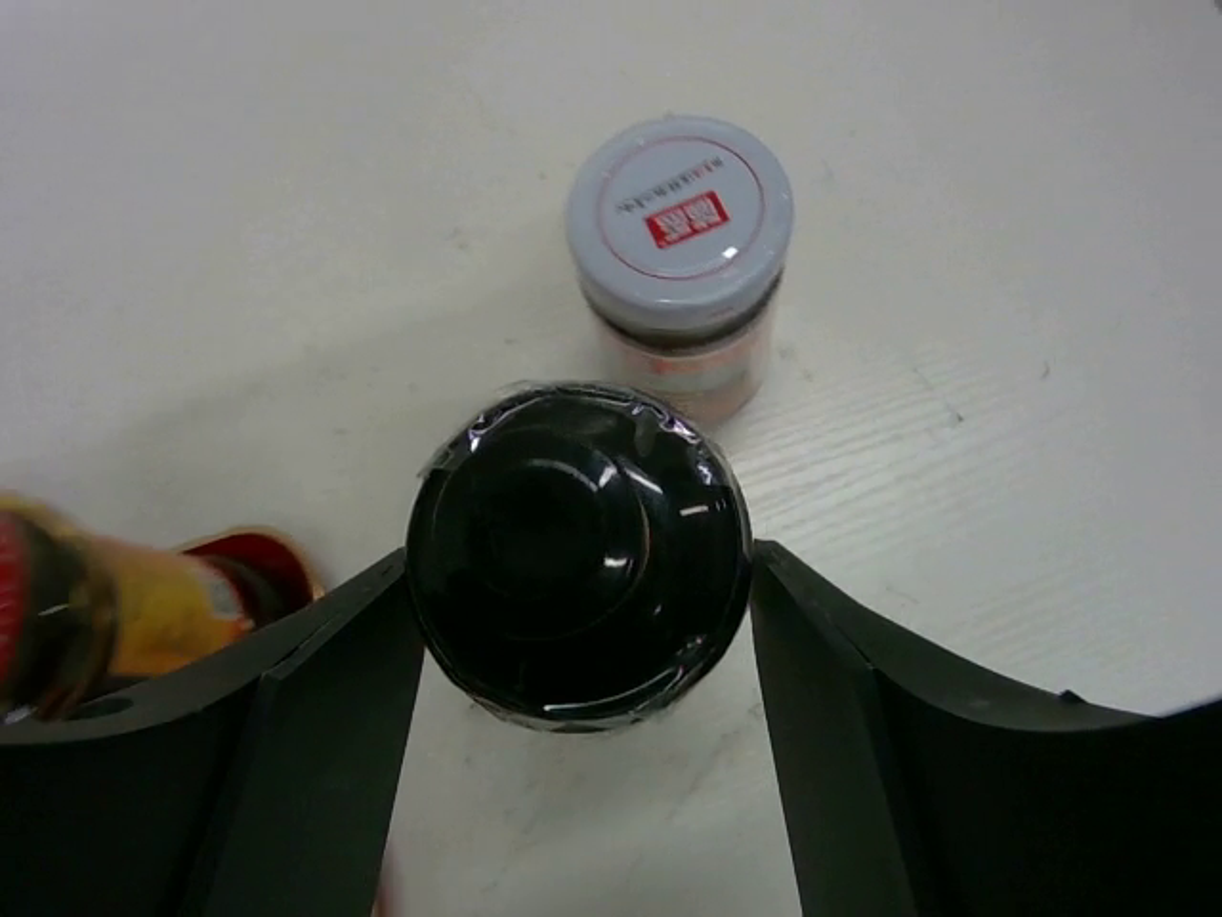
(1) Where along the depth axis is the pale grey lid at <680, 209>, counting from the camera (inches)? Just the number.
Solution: 7.9
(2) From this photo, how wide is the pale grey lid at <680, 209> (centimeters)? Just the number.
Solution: 6.0
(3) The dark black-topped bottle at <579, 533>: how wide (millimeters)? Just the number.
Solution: 58
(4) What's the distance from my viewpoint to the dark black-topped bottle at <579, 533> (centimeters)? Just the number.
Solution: 11.9
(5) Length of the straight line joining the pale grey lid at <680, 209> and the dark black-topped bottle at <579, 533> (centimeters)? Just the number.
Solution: 11.6
